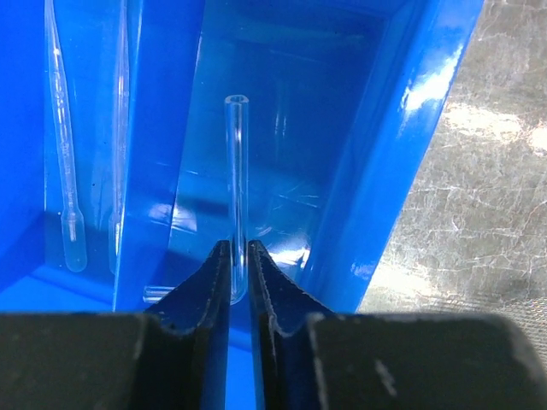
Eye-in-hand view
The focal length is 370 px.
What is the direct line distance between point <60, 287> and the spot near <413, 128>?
21.1 cm
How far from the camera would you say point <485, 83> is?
16.5 cm
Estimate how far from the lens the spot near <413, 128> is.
12.1 cm
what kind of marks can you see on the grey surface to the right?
it's covered in fine scratches and scuffs.
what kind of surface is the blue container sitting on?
it's on a worn, shiny grey surface that looks like metal.
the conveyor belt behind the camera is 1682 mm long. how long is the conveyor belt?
1682 mm
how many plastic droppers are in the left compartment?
two
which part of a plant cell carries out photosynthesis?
the chloroplast
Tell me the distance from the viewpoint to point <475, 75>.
16.4 cm
